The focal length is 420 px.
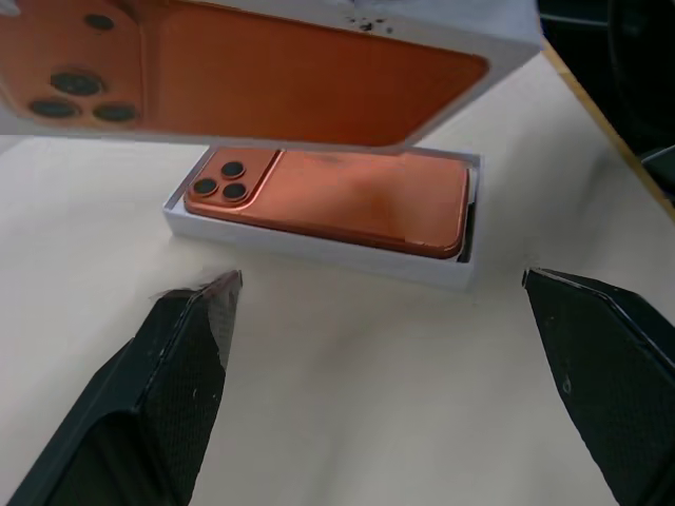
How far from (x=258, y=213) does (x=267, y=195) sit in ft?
0.045

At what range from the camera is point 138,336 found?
0.218ft

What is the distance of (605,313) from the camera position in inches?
2.86

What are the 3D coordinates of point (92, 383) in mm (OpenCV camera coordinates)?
(-36, 19, 60)

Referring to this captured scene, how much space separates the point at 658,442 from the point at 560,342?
0.028 meters

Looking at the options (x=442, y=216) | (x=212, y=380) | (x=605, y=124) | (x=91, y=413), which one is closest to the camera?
(x=91, y=413)

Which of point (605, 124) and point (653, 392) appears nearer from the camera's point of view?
point (653, 392)

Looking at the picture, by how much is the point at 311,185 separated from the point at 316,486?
15.0 centimetres

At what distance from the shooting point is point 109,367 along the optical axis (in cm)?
6.3

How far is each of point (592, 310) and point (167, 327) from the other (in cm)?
7.6

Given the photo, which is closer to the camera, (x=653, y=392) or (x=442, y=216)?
(x=653, y=392)

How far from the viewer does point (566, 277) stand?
89 mm

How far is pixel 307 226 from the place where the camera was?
21.7 centimetres

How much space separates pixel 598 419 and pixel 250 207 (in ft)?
0.615

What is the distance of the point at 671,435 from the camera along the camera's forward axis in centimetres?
5.9

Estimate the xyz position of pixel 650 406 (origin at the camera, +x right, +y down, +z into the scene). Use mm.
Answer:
(48, 23, 63)

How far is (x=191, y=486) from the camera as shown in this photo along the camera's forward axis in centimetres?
7.1

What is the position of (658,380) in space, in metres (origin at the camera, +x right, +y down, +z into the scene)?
(0.048, 0.019, 0.061)

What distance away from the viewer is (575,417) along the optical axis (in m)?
0.081

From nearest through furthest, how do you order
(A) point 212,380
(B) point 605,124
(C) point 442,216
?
(A) point 212,380 → (C) point 442,216 → (B) point 605,124

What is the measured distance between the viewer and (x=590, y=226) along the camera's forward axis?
242 mm

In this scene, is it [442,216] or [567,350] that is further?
[442,216]

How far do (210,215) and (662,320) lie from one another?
8.20 inches
